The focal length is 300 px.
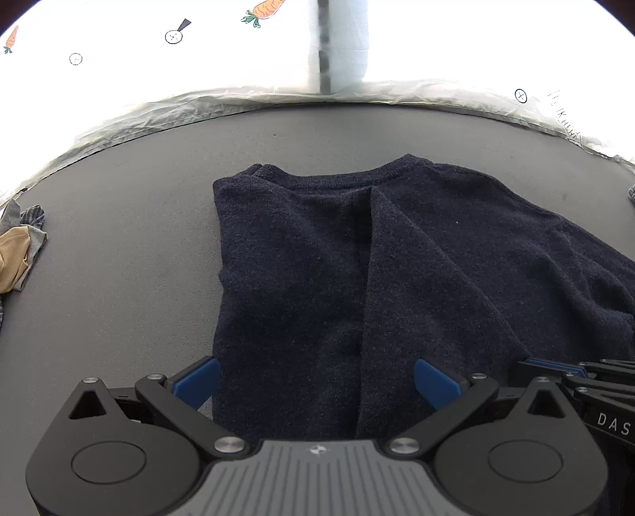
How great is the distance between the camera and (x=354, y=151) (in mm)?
321

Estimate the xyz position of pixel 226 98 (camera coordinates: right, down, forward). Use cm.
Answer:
(-13.7, -29.4, 37.4)

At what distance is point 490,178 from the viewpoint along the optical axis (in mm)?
264

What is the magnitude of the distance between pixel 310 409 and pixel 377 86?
1.459ft

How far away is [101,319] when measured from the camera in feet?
0.726

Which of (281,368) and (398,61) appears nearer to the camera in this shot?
(281,368)

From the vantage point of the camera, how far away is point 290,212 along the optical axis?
0.754 feet

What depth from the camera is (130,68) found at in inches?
11.85

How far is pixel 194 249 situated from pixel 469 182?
0.920ft

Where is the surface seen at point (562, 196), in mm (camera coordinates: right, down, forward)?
(342, -128, 289)

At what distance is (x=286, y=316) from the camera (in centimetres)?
19.0

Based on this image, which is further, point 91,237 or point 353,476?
point 91,237

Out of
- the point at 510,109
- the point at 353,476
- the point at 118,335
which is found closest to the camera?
the point at 353,476

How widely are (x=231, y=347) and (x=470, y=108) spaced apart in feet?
1.641

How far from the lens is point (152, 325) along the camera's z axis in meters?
0.217

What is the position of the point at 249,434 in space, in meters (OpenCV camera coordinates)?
(-0.040, 0.087, 0.159)

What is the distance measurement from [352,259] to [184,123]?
0.384 m

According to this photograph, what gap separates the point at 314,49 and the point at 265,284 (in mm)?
356

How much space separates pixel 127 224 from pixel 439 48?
19.19 inches

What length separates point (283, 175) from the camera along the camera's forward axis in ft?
0.919

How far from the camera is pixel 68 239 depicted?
28.1 cm

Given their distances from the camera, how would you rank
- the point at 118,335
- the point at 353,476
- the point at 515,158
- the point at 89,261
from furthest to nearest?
1. the point at 515,158
2. the point at 89,261
3. the point at 118,335
4. the point at 353,476

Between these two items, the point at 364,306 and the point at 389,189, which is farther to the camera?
the point at 389,189
